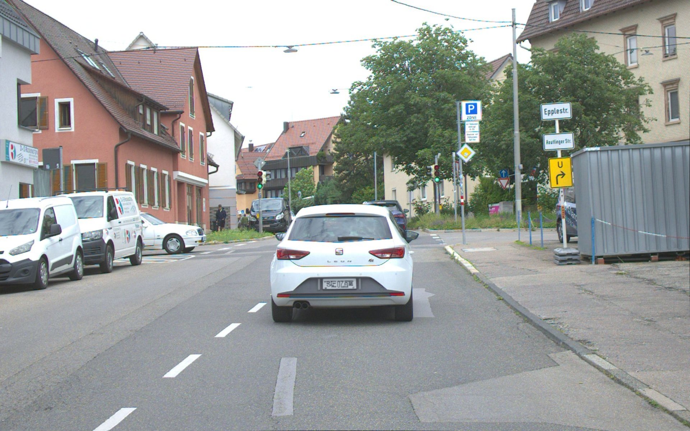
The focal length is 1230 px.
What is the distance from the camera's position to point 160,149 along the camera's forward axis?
53344mm

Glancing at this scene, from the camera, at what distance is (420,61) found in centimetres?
6750

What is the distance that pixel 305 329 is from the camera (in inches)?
571

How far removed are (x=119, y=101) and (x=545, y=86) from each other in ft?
62.1

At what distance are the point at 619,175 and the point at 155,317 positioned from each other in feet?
33.7

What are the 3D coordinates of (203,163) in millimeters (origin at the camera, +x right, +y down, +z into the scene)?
(-6955, -2376, 61329)

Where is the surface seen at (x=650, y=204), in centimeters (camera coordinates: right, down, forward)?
(579, -13, 2315)

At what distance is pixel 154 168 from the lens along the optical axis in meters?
52.5

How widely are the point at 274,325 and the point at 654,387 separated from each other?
627 centimetres

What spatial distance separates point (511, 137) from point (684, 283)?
34.7 metres

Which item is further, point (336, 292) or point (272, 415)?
point (336, 292)

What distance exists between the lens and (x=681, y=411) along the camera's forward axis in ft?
29.0

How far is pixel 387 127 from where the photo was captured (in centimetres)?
6712

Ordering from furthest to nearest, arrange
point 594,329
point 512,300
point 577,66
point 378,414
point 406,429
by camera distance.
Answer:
1. point 577,66
2. point 512,300
3. point 594,329
4. point 378,414
5. point 406,429

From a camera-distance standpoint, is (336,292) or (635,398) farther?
(336,292)

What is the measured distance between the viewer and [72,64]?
48991 mm

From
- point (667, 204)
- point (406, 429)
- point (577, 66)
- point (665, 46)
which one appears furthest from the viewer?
point (665, 46)

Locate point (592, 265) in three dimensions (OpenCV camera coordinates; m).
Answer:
(4.82, 1.04, 23.76)

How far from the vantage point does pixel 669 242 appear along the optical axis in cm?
2311

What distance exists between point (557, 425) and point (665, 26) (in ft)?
190

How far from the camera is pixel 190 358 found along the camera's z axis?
12.0 metres

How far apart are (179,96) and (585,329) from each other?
47.0 metres

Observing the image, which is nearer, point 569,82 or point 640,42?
point 569,82
